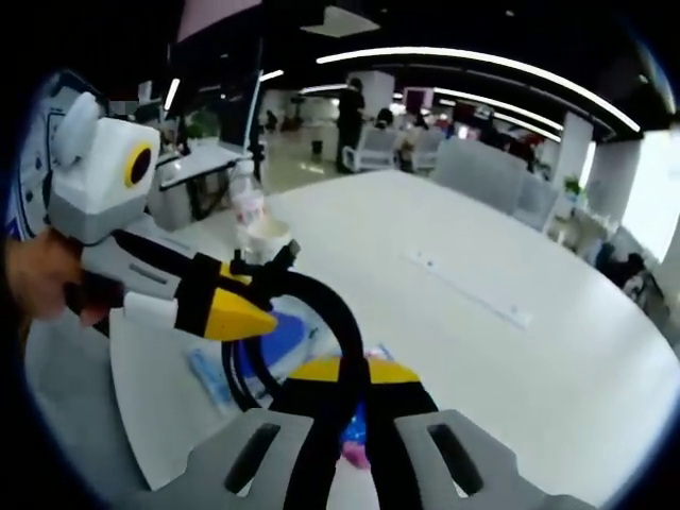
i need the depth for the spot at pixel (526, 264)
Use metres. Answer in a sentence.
That's 0.461 m.
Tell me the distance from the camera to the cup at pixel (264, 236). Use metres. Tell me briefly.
About 0.352 m from the camera.
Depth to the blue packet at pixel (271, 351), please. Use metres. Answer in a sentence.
I'd say 0.248 m.
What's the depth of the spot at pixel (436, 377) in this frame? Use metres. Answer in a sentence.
The depth is 0.240 m.
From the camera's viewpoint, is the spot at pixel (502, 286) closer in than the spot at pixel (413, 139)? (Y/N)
Y
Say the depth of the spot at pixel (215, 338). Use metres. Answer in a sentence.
The depth is 0.106 m.
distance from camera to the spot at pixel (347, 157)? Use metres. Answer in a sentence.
The camera is 2.552 m from the spot at pixel (347, 157).
